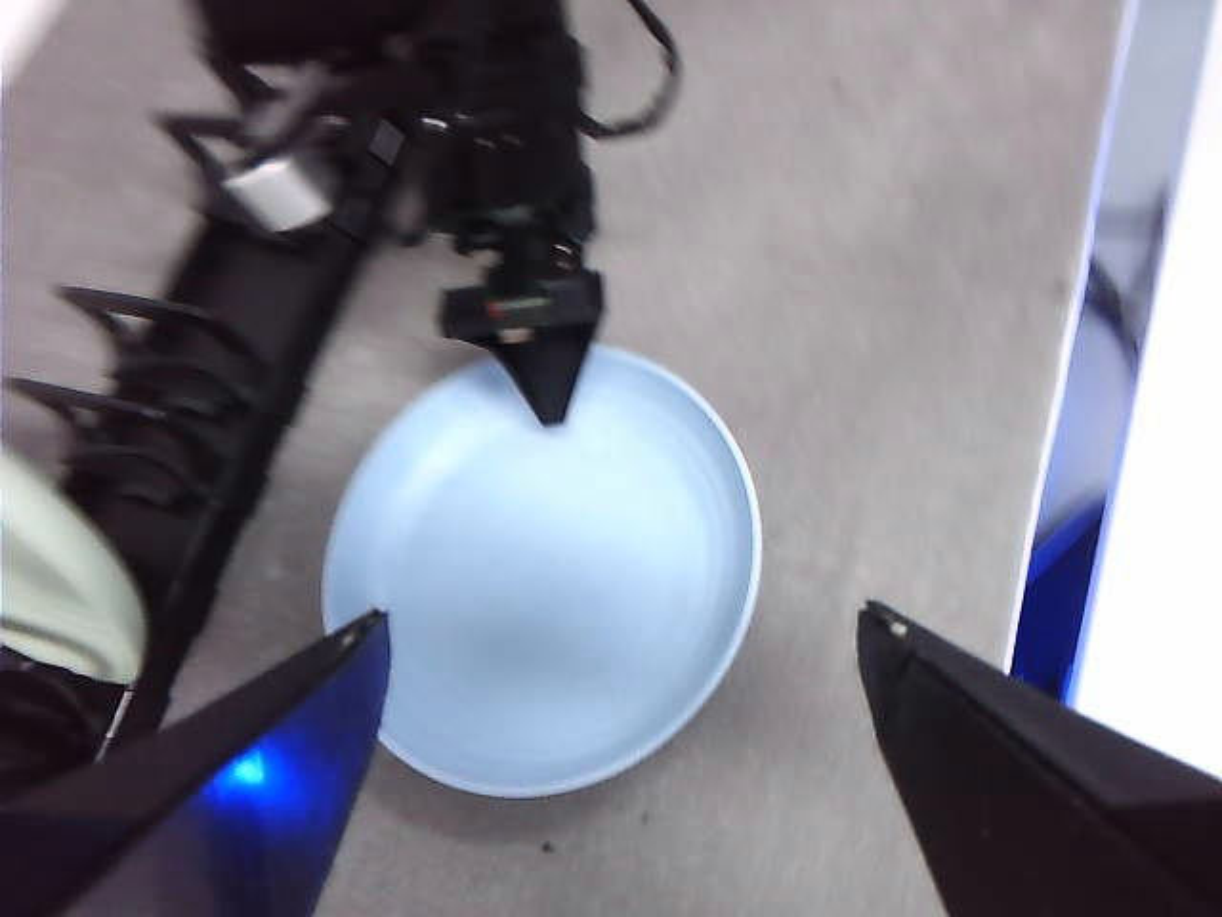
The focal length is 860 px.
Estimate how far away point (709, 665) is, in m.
0.34
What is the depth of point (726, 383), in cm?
40.4
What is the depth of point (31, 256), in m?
0.59
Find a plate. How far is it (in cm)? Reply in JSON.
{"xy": [562, 574], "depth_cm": 39.1}
